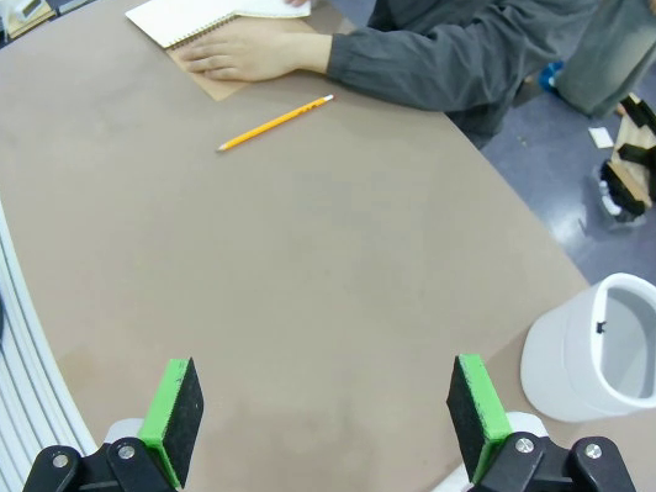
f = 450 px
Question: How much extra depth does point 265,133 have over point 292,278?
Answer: 76 millimeters

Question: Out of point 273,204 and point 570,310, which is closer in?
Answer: Point 570,310

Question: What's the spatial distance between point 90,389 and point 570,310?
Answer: 500 millimeters

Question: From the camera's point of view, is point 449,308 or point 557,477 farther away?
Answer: Point 449,308

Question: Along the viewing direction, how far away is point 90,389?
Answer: 406 millimeters

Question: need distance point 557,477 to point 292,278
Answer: 412 millimeters

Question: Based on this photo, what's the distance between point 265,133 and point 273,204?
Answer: 105 millimeters

